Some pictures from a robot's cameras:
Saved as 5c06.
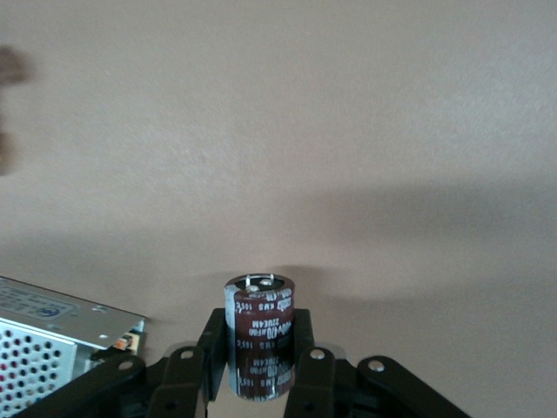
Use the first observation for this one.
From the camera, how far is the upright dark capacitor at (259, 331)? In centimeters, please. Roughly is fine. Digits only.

13

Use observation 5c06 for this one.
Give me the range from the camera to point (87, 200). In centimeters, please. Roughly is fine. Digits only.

20

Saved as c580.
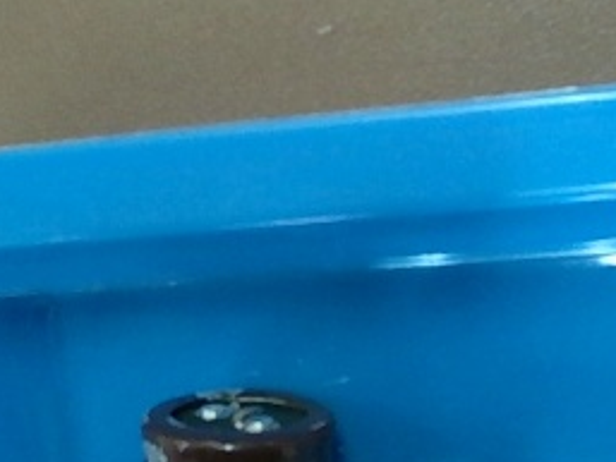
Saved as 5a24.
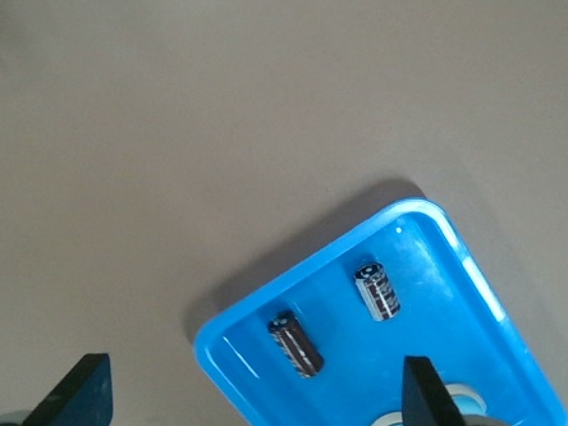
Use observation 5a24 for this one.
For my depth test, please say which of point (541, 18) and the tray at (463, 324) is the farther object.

tray at (463, 324)

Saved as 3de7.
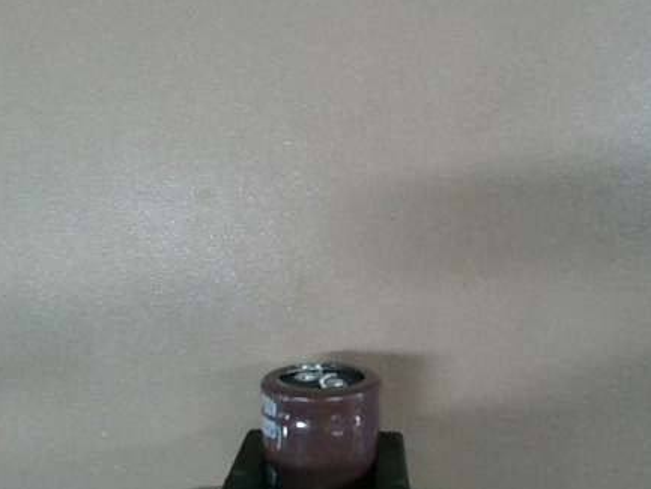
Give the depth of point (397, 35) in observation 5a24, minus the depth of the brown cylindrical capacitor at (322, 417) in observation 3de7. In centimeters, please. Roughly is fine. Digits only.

28

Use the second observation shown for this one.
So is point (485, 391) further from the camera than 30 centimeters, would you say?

No

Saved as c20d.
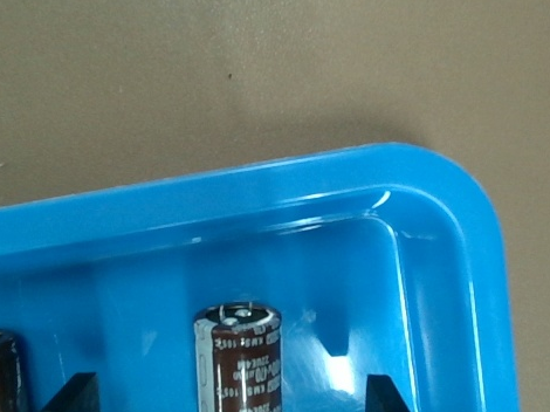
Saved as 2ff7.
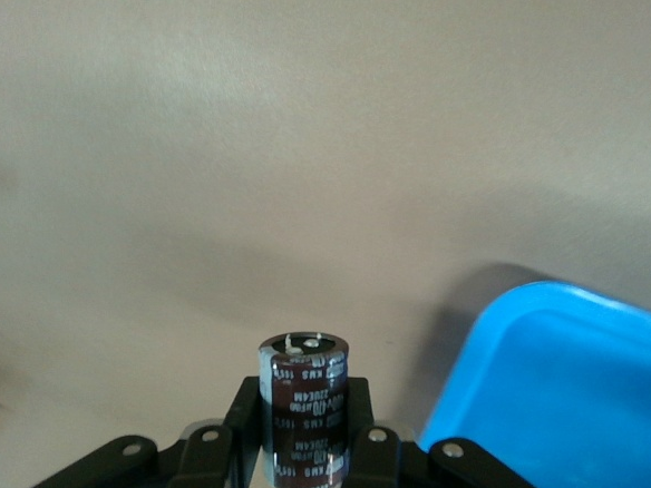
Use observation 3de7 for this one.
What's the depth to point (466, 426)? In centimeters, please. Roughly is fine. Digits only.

17

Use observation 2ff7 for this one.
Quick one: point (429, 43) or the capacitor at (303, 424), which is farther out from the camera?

point (429, 43)

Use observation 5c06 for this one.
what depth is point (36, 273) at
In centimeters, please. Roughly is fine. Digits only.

20

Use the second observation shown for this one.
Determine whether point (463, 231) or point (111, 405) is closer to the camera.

point (463, 231)

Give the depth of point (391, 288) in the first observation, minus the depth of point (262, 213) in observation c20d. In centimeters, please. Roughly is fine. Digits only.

4

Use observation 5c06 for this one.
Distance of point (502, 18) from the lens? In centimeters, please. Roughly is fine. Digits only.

17

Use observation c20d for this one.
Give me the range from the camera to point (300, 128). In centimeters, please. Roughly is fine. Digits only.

17

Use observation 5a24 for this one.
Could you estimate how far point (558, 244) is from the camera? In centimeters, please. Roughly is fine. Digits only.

48

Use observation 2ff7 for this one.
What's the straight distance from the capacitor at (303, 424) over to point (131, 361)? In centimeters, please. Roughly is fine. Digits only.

21

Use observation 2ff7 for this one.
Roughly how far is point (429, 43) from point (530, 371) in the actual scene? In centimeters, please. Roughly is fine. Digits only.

19

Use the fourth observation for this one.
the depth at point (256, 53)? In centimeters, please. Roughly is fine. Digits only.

17

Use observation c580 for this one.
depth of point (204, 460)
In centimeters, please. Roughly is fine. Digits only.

13

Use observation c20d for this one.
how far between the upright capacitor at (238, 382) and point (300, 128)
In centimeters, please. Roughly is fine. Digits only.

9

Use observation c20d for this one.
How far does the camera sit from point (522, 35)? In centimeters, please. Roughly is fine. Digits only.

17

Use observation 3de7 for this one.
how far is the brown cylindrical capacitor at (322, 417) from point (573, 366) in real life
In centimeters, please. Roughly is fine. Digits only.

8

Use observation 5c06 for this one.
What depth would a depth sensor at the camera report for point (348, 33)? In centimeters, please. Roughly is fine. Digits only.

17

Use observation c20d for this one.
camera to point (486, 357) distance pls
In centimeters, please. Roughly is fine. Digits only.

14

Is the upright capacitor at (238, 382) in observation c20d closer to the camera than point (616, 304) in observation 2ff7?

Yes

